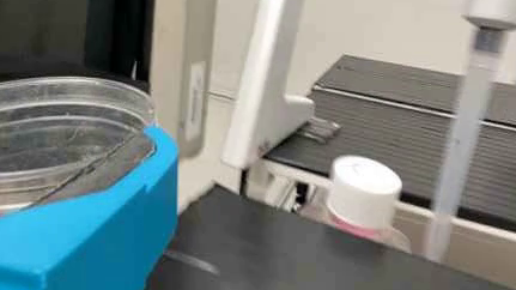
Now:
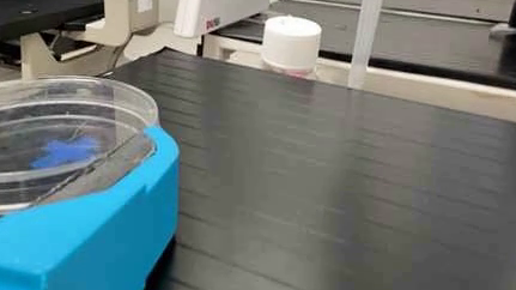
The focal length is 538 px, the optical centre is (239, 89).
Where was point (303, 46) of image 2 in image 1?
[379, 203]
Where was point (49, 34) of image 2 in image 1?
hidden
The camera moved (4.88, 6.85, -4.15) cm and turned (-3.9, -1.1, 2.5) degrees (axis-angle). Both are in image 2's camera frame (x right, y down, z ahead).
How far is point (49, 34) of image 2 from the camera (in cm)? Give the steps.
Match in image 1: hidden, so can't triangulate
Depth by eye ≈ 42.1 cm
